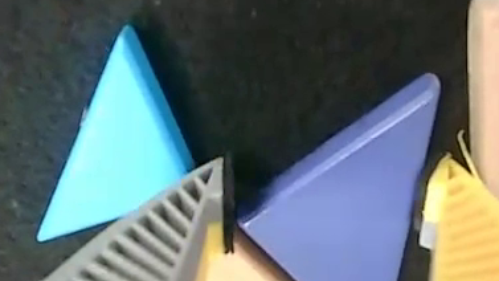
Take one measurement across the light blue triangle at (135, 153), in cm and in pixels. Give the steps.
Actual size: about 2.1 cm
Opposite edges: (79, 131), (186, 173)
Apparent size = sqrt((186 - 79)^2 + (173 - 131)^2) = 115 px
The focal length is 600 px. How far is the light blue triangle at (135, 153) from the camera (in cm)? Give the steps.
Depth = focal length * actual size / apparent size = 600 * 2.1 / 115 = 11.0 cm
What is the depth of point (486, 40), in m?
0.10
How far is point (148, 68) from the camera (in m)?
0.11
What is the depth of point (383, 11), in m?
0.11
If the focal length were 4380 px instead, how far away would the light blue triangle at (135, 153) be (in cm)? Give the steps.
Depth = focal length * actual size / apparent size = 4380 * 2.1 / 115 = 80.0 cm
